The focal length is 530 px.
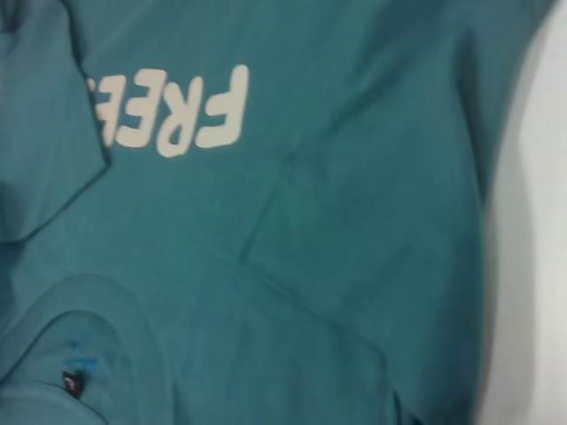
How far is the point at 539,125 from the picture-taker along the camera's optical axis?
203 millimetres

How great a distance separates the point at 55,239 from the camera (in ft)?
1.227

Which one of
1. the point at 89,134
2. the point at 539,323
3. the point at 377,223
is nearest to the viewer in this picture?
the point at 539,323

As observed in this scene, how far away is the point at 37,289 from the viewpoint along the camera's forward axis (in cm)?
37.2

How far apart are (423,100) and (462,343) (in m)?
0.099

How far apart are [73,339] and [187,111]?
0.158 metres

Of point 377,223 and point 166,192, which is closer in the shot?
point 377,223

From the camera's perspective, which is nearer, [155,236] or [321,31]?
[321,31]

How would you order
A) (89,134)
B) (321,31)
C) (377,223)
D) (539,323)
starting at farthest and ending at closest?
(89,134) > (321,31) > (377,223) > (539,323)

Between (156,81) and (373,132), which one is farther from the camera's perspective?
(156,81)

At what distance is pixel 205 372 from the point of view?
10.55 inches

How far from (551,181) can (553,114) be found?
2.5cm

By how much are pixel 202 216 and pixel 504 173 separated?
156 millimetres

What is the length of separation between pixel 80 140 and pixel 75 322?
12.8 centimetres

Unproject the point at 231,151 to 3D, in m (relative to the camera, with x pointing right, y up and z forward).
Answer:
(-0.031, 0.034, 0.290)

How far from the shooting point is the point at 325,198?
246 mm

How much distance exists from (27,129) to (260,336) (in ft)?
0.961

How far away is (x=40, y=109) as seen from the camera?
1.398 feet

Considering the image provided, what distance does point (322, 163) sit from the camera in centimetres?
25.1

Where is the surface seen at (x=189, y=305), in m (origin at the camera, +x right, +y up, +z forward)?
(-0.053, -0.048, 0.285)

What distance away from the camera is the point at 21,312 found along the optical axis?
0.377 meters

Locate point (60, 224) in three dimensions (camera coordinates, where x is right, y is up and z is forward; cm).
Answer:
(-15.8, -0.7, 37.5)

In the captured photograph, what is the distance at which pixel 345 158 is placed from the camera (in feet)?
0.800
